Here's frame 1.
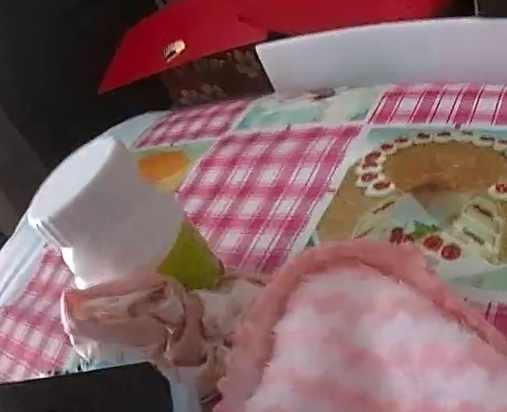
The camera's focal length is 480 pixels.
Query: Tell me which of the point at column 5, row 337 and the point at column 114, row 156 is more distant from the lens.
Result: the point at column 5, row 337
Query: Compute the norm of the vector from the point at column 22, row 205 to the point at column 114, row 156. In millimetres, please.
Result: 830 mm
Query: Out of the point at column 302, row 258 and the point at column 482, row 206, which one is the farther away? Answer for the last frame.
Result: the point at column 482, row 206
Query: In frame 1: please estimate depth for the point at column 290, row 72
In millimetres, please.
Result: 449 mm
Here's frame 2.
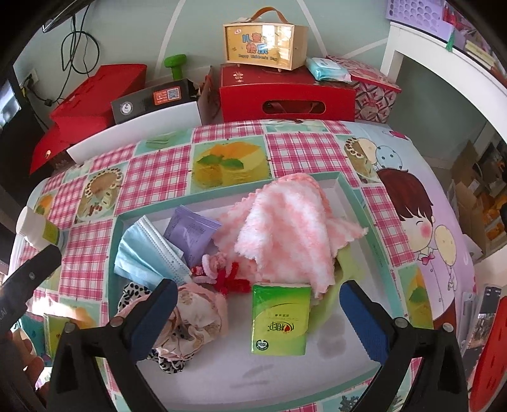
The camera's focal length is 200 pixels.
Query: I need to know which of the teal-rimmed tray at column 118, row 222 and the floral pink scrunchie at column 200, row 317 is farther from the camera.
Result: the teal-rimmed tray
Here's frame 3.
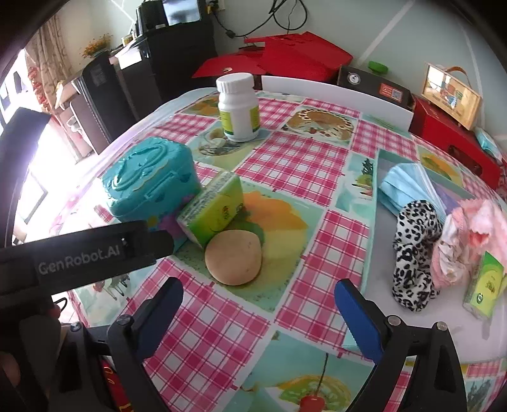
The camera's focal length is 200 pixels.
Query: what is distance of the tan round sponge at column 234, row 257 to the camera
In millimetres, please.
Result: 159 mm
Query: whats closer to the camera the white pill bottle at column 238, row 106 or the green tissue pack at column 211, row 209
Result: the green tissue pack
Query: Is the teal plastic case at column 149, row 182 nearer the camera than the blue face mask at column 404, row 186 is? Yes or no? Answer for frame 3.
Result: yes
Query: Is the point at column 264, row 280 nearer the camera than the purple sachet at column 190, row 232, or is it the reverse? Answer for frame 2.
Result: the point at column 264, row 280
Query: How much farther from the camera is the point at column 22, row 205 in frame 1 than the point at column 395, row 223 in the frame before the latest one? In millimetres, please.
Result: 680 mm
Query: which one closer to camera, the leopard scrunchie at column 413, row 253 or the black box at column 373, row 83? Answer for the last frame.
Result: the leopard scrunchie
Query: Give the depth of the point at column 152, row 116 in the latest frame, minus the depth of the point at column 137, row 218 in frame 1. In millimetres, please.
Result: 201 mm
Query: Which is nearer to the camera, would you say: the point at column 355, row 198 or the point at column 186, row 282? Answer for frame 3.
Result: the point at column 186, row 282
